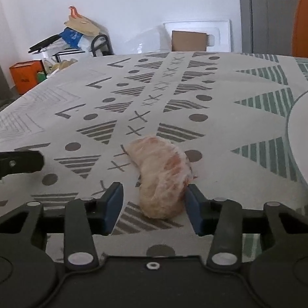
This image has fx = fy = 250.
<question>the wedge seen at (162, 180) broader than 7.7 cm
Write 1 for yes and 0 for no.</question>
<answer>0</answer>
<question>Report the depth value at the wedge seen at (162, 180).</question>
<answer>Maybe 17.1 cm.</answer>
